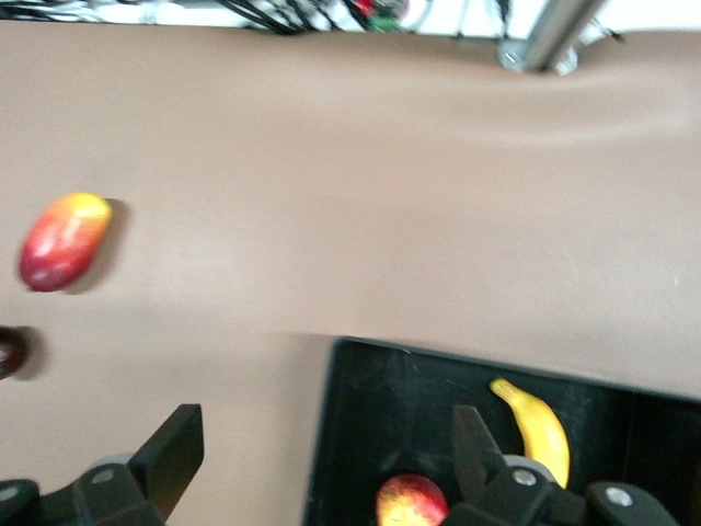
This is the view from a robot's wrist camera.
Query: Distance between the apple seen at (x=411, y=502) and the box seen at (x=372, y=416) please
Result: 9.3 centimeters
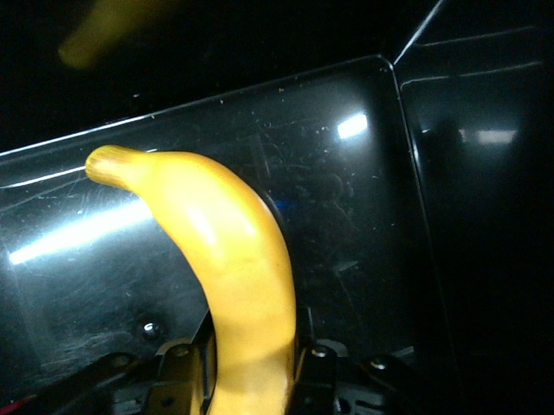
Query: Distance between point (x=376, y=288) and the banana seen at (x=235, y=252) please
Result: 7.8 centimeters
